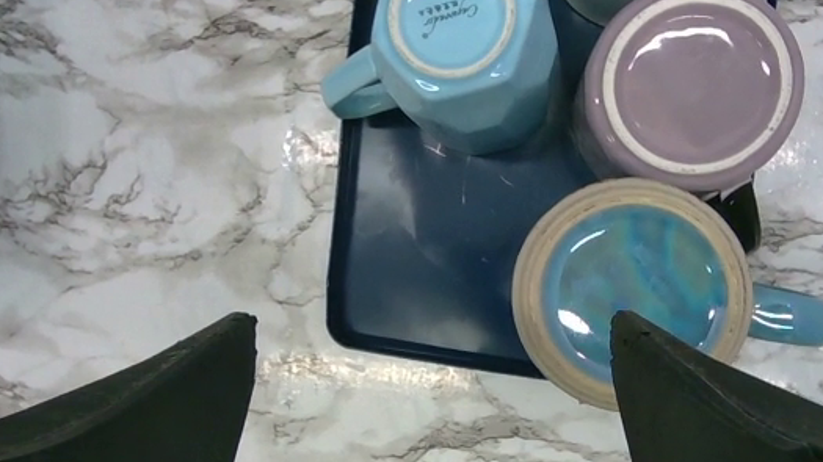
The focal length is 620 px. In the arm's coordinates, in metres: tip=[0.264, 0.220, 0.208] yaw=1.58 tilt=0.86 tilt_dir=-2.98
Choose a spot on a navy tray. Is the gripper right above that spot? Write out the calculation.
Navy tray: pixel (422, 274)
Spot straight below the gripper: (504, 274)
Offset right in the picture ≈ -0.046 m
Offset up in the picture ≈ -0.001 m
Picture right, in the arm's axes = (cos(yaw), sin(yaw)) = (cos(1.58), sin(1.58)) = (-0.009, 1.000)
Picture up, in the arm's axes = (-sin(yaw), cos(yaw)) = (-1.000, -0.009)
Move = offset right * picture right + offset up * picture up = -0.046 * (-0.009, 1.000) + (-0.001) * (-1.000, -0.009) = (0.001, -0.046) m
New position = tip + move = (0.264, 0.220) + (0.001, -0.046) = (0.265, 0.174) m
Length of the move = sqrt(0.001^2 + (-0.046)^2) = 0.046 m
Lined up (within 0.02 m)? 0.046 >= 0.02, so no
